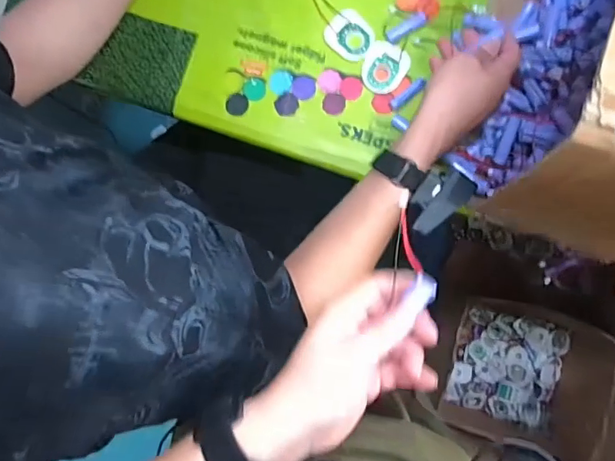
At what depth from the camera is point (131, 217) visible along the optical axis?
264mm

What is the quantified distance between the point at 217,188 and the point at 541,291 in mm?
864

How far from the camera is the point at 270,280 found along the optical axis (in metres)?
0.41

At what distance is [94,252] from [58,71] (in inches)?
17.62

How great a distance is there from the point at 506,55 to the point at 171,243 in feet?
1.30

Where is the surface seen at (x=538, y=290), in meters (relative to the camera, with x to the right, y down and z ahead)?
(0.566, 0.148, 1.205)

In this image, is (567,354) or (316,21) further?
(567,354)

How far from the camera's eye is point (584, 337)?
119.4 centimetres

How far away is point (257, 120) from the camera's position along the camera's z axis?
604 mm

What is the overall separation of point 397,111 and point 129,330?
1.439 ft

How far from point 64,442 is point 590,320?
1217 millimetres

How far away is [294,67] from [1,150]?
396mm

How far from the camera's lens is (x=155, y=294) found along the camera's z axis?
250 millimetres

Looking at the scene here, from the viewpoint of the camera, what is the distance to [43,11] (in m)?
0.57

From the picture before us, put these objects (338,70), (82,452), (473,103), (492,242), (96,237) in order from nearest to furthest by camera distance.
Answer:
(96,237) → (82,452) → (473,103) → (338,70) → (492,242)

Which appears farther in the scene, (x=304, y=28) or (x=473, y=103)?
(x=304, y=28)

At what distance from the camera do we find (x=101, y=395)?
0.25 m

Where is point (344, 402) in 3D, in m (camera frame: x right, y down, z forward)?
(0.021, 0.099, 0.281)

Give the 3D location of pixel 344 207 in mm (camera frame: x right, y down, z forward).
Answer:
(37, -23, 491)

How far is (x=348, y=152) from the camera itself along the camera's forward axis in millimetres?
598

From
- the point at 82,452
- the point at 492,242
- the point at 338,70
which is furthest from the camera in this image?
the point at 492,242

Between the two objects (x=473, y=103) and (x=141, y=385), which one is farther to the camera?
(x=473, y=103)

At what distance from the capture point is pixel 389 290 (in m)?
0.31
